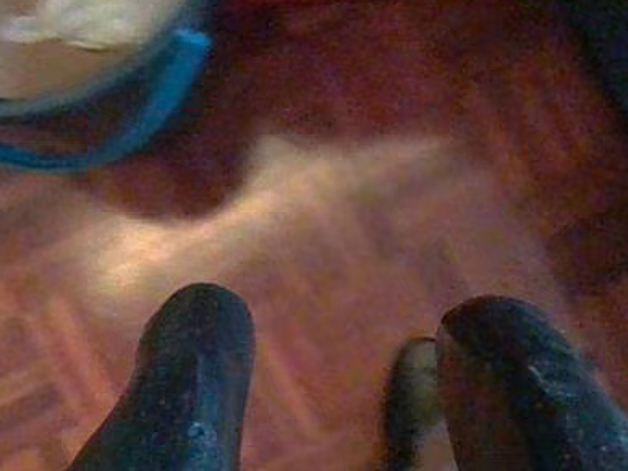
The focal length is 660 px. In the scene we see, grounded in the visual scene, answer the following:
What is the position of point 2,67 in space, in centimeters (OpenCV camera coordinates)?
(-20.1, -10.8, 42.3)

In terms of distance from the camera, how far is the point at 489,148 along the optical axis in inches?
24.70

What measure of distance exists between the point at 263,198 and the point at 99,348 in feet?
0.680

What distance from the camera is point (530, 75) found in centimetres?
63.2

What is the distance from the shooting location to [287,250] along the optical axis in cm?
61.5

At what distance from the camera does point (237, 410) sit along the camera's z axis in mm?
73

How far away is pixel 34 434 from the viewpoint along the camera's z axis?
0.589 meters

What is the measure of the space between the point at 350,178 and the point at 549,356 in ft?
1.798

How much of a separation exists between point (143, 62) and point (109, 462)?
0.317 metres

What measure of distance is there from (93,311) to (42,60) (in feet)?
0.815

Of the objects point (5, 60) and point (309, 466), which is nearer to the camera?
point (5, 60)

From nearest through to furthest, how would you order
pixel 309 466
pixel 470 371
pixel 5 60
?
pixel 470 371 → pixel 5 60 → pixel 309 466

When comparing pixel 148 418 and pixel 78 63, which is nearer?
pixel 148 418

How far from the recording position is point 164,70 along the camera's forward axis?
364 mm

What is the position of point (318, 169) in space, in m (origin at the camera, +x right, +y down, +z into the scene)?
(0.002, -0.061, 0.620)

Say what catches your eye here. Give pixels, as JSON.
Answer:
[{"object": "dark bin", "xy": [101, 128]}]

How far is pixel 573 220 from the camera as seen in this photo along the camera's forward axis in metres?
0.625

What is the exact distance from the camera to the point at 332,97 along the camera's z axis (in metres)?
0.624
